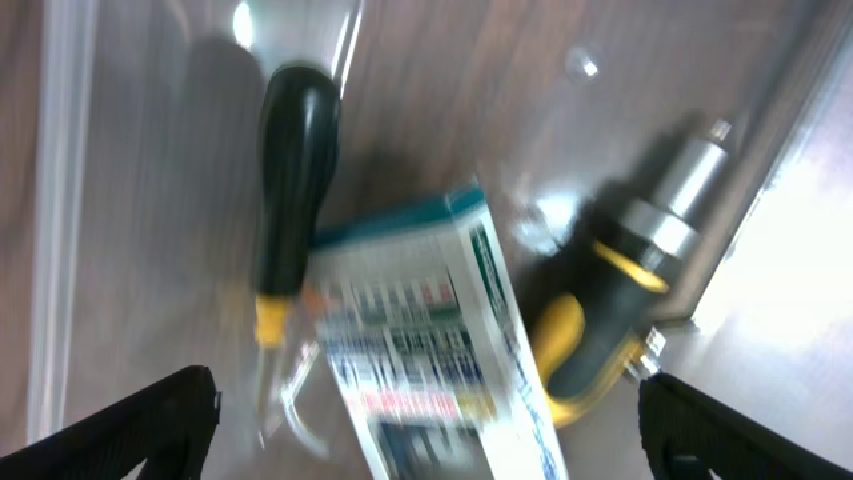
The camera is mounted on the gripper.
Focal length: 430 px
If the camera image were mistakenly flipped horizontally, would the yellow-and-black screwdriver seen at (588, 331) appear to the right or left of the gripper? Left
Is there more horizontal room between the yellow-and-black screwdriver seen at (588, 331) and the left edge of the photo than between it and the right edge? Yes
